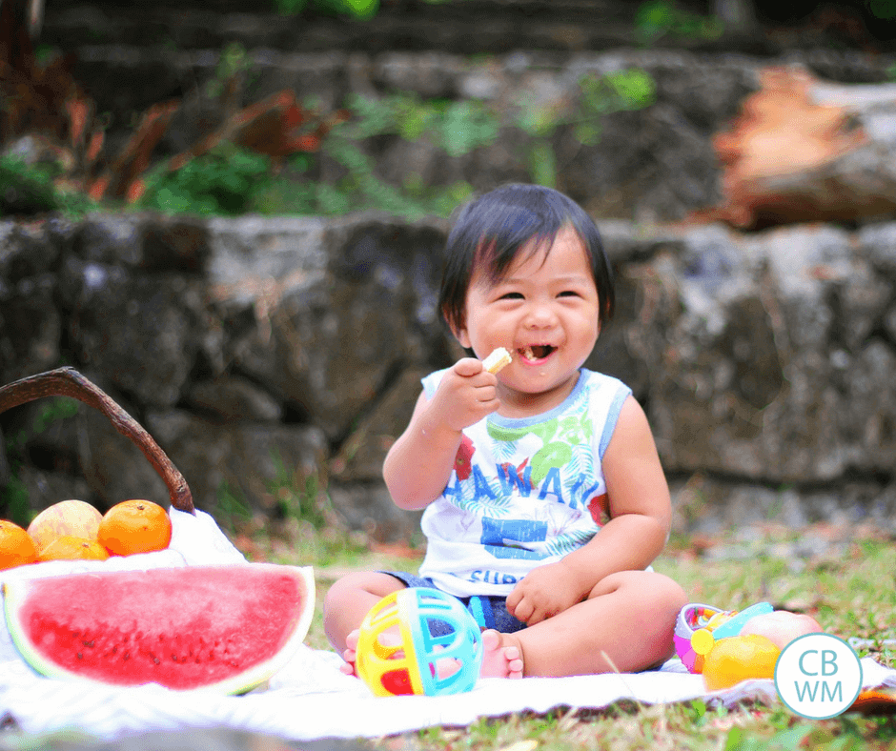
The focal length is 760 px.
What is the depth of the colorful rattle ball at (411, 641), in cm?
141.1
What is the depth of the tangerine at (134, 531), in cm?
178.3
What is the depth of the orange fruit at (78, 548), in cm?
175.8
